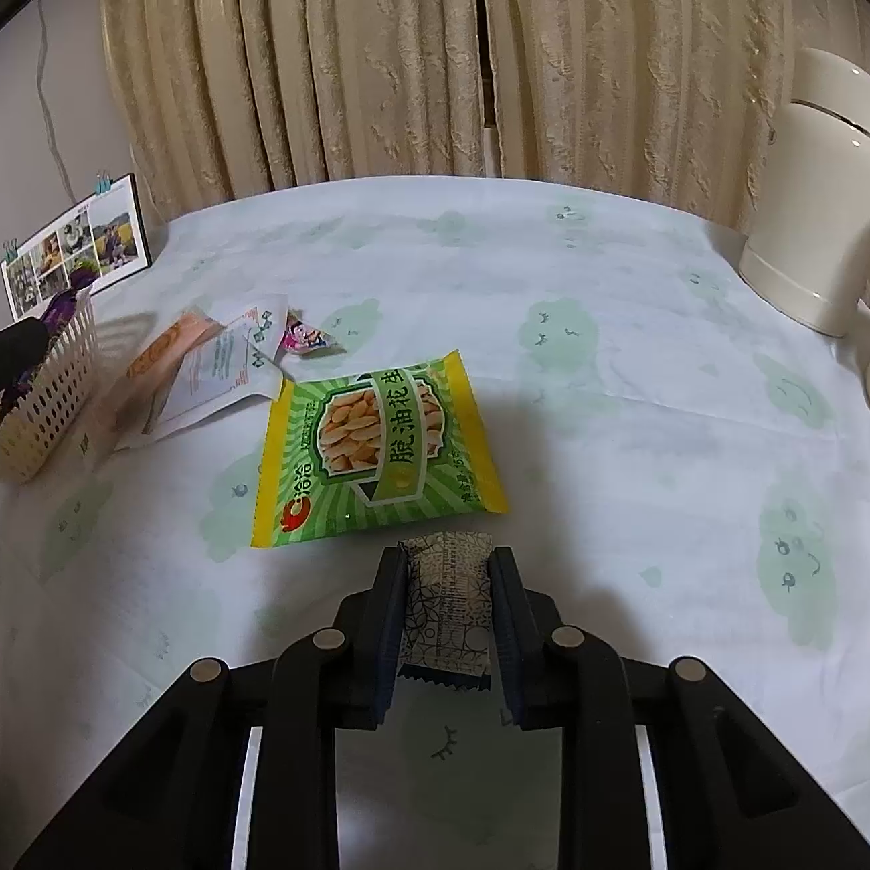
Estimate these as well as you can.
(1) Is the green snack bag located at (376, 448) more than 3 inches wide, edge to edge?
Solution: Yes.
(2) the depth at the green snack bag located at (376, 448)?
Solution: Around 15.1 centimetres.
